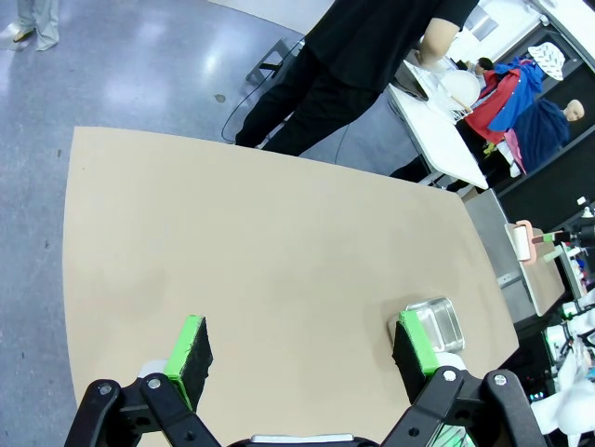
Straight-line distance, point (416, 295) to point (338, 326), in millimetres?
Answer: roughly 252 mm
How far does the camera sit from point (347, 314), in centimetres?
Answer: roughly 55.9 cm
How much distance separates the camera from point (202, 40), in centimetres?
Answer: roughly 211.7 cm
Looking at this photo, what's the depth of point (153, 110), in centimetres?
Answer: roughly 157.3 cm
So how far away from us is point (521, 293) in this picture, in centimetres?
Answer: roughly 172.2 cm
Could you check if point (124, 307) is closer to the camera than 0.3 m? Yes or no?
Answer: no
